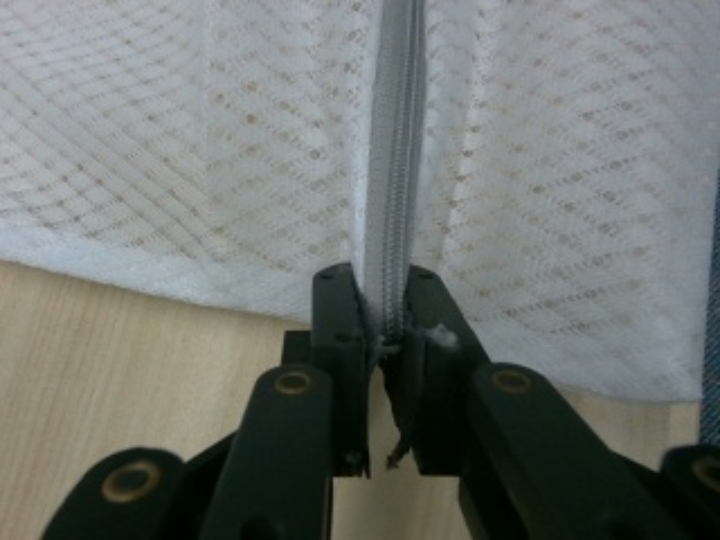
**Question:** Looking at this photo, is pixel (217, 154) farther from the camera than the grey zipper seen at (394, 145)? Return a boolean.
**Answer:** True

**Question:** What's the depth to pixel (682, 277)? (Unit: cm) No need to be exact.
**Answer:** 12 cm

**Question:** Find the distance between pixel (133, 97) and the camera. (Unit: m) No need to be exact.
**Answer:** 0.14 m

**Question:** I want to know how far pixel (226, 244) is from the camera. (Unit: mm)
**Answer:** 128 mm

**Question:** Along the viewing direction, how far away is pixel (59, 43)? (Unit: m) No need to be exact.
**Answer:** 0.14 m

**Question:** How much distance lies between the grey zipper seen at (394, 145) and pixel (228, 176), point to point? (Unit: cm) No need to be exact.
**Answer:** 5 cm

